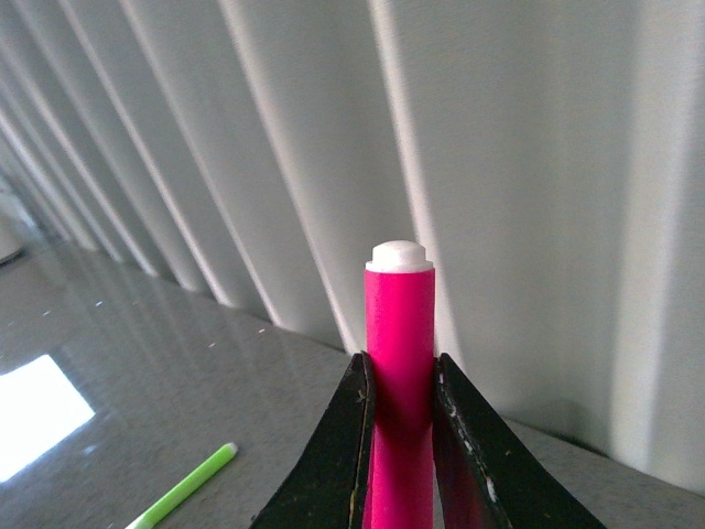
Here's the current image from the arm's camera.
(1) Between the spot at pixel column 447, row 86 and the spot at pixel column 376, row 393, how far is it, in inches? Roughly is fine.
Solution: Best guess: 10 in.
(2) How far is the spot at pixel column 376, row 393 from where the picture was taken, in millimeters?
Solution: It's roughly 94 mm from the lens.
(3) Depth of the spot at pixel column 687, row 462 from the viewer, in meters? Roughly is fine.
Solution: Roughly 0.32 m from the viewpoint.
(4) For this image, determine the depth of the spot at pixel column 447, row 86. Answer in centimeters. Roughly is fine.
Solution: 28 cm or so.
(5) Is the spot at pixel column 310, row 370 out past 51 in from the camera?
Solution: nope
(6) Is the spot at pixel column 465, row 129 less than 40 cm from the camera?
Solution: yep
